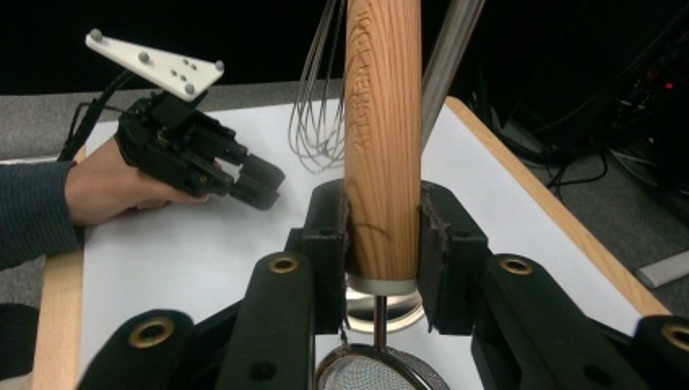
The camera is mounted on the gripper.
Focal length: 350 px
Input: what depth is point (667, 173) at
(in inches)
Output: 54.7 in.
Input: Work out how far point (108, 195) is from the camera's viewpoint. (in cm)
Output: 29.9 cm.
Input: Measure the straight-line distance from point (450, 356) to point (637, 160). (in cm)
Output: 186.7 cm.
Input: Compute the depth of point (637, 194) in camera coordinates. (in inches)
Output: 59.3 in.
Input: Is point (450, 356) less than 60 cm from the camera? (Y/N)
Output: Y.
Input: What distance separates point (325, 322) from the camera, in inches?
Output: 3.1 in.
